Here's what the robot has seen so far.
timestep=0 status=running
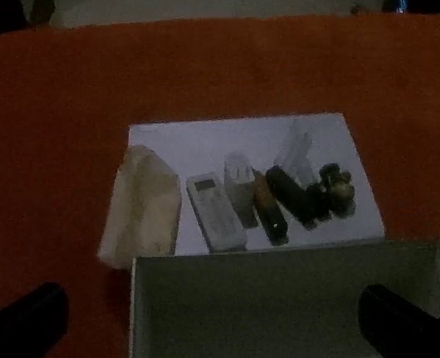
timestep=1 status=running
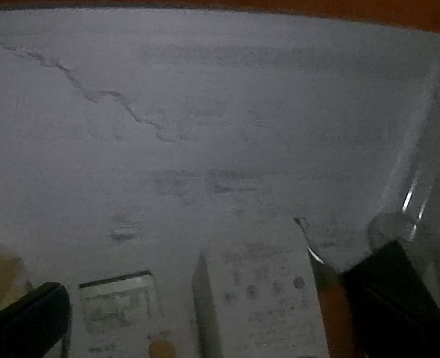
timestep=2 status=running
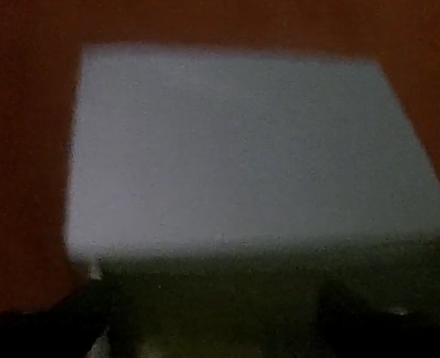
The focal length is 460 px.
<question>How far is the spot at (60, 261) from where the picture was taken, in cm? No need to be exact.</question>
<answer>42 cm</answer>
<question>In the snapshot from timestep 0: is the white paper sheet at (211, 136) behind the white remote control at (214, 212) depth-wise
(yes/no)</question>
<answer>yes</answer>
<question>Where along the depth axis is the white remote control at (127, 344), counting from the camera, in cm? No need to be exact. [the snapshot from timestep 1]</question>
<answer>15 cm</answer>
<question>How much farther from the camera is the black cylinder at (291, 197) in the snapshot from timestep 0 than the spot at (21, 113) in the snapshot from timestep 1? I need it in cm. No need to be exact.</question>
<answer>42 cm</answer>
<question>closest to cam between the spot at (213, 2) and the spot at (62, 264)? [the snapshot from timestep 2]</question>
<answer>the spot at (62, 264)</answer>
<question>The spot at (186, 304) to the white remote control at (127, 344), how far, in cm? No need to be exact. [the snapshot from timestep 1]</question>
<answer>3 cm</answer>
